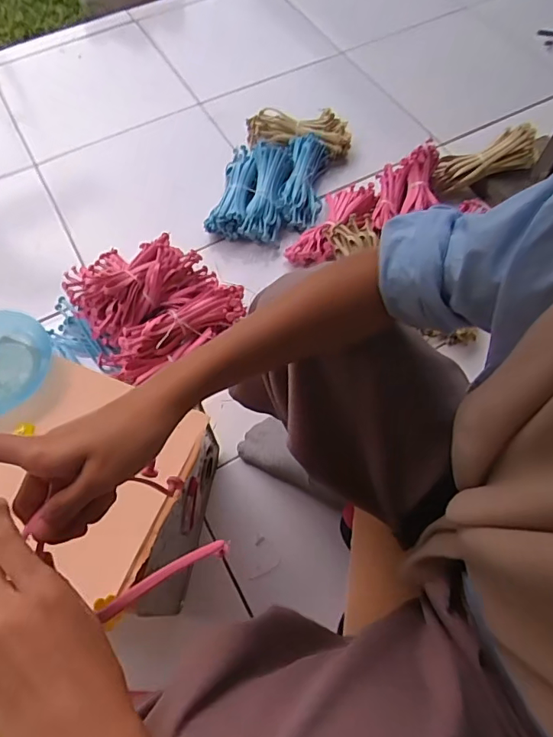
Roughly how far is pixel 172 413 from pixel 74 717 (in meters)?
0.158

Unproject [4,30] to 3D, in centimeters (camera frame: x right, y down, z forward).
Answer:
(-91.6, -113.8, 163.9)

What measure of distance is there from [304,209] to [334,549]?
594 millimetres

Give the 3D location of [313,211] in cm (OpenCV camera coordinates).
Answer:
(7.0, -29.6, 92.1)

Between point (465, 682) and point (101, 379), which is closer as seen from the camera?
point (465, 682)

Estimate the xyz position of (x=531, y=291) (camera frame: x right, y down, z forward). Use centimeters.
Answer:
(13.9, -4.2, 26.6)

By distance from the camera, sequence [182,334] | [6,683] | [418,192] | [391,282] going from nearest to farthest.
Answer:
[6,683] < [391,282] < [182,334] < [418,192]

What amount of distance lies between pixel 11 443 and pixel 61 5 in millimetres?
1944

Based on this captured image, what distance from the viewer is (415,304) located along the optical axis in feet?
1.136

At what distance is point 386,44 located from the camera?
43.75 inches

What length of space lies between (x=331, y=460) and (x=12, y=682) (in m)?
0.299

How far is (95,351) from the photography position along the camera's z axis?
832 millimetres

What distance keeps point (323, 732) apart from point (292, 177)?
2.809ft

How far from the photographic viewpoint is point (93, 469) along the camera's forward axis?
0.919ft

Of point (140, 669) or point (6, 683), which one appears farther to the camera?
point (140, 669)

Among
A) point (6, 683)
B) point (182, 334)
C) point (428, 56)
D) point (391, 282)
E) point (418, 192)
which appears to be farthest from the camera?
point (428, 56)

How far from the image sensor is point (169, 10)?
1.200 metres

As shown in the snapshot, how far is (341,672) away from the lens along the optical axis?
14.68 inches

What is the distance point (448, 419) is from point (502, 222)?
0.208 metres

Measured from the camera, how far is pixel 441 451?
45.6cm

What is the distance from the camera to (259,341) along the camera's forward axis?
0.338m

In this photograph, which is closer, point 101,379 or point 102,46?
point 101,379

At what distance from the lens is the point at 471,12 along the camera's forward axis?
1.070 metres
